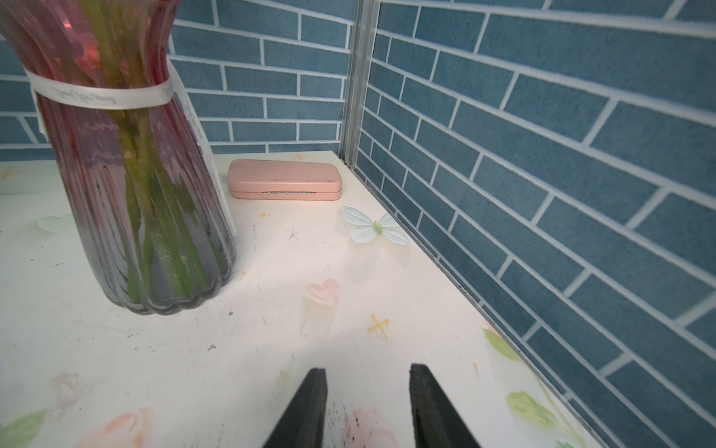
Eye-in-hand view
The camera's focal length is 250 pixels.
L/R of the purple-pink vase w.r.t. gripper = left
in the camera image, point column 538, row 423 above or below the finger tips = below
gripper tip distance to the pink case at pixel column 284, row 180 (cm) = 33.5
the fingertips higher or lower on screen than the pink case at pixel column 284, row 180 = lower
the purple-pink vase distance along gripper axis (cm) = 9.3
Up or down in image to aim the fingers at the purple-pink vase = up
